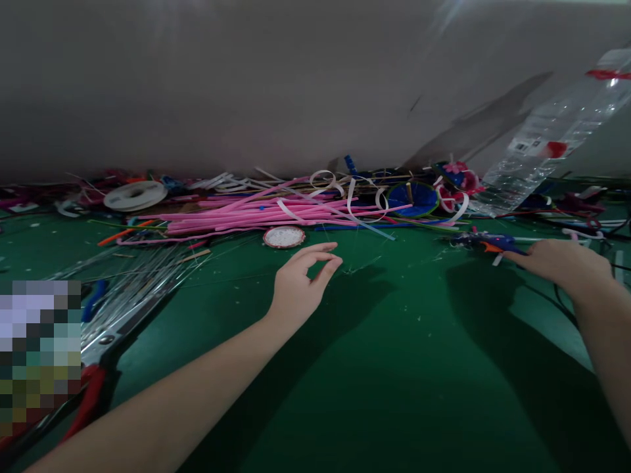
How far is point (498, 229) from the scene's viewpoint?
1.254 feet

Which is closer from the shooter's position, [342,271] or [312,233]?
[342,271]

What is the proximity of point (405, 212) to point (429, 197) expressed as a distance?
6.9 cm

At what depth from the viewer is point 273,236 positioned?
40.5 centimetres

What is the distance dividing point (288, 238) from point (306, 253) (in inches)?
5.74

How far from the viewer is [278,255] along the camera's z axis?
36.7cm

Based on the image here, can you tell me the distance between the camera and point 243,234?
0.42 meters

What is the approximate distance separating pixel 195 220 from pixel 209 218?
0.02m

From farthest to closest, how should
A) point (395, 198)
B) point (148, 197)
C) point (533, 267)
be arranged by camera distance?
point (148, 197) → point (395, 198) → point (533, 267)

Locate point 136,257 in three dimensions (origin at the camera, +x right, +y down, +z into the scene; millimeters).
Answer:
(-300, 48, 394)

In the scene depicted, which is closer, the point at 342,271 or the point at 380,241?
the point at 342,271

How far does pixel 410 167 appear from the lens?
0.50 metres

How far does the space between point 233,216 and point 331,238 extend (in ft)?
0.63

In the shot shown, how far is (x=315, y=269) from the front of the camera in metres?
0.26

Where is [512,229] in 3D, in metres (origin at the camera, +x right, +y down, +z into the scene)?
(0.417, -0.018, 0.379)

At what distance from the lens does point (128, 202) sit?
514 millimetres

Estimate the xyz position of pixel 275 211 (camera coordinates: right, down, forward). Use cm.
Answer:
(-7.5, -6.5, 41.9)

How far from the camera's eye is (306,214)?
422mm

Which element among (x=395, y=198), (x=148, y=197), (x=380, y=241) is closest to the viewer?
(x=380, y=241)

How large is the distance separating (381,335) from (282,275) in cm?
15.4

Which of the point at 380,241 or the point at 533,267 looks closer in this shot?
the point at 533,267

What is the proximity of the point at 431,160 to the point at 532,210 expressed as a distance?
28.2cm

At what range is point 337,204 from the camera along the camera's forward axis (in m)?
0.43
